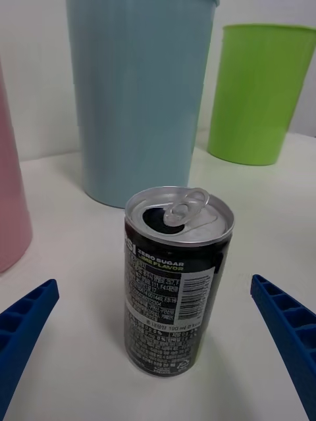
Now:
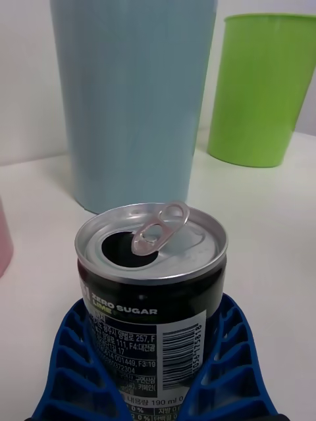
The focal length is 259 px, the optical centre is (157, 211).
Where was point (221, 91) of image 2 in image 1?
[220, 93]
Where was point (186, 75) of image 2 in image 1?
[187, 81]
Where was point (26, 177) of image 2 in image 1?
[40, 172]
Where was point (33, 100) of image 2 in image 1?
[46, 102]
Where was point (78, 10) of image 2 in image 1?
[94, 27]
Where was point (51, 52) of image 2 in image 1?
[63, 57]
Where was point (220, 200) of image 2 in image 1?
[218, 194]
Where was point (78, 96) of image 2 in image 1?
[92, 99]
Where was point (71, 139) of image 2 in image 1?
[84, 137]
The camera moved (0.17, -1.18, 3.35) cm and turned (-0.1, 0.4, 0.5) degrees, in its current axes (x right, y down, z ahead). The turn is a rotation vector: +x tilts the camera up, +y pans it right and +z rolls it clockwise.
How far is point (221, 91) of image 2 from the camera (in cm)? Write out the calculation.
Same point in image 1: (220, 93)
Lens distortion: small
With the camera's turn undone = (220, 93) rotated by (0.1, -0.4, -0.5) degrees = (217, 92)
Parallax in x = 217 - 221 = -4 px, too small to triangulate
Depth ~ 45.7 cm
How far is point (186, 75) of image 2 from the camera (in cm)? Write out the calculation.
Same point in image 1: (187, 81)
Lens distortion: small
With the camera's turn undone = (187, 81) rotated by (0.1, -0.4, -0.5) degrees = (184, 80)
Parallax in y = 80 - 75 = 5 px, too small to triangulate
Depth ~ 23.3 cm
